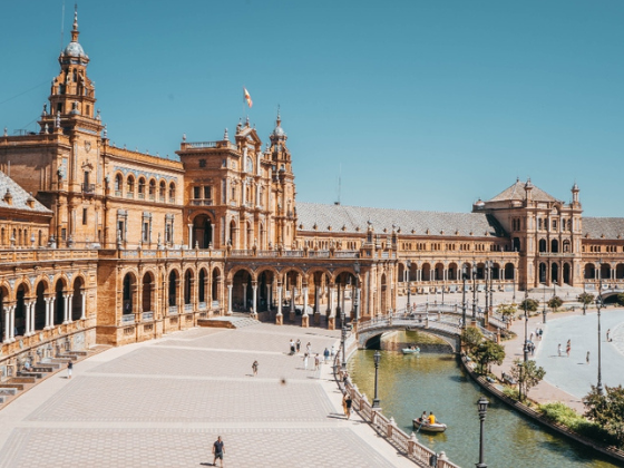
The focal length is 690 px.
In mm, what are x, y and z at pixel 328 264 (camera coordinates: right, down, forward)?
(1671, 3154, 71044)

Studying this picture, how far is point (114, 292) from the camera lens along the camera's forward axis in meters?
56.1

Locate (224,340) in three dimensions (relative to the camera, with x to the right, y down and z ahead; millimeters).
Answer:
(-7582, 9245, 60324)

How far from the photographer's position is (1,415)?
35.2m

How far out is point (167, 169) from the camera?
74.4 meters

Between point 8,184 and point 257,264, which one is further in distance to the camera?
point 257,264

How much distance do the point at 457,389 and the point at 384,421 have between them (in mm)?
16550

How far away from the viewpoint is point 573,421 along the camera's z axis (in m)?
38.3

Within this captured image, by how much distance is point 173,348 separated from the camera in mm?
55742

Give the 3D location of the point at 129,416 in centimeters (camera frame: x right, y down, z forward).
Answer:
(-943, 944, 3615)

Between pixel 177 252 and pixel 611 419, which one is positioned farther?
pixel 177 252

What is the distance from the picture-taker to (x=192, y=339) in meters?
60.2

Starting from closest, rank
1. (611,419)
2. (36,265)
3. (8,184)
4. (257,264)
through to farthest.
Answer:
(611,419), (36,265), (8,184), (257,264)

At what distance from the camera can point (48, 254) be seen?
158 feet

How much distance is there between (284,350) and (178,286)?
14.8 m

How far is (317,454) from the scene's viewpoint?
3112 cm

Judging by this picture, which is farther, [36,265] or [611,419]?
[36,265]

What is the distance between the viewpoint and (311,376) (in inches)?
1869

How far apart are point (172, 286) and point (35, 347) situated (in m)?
27.4

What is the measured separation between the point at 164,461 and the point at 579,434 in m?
22.1

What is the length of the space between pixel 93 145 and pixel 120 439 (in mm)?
37267

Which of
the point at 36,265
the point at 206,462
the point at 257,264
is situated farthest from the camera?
the point at 257,264

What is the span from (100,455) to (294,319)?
144 feet
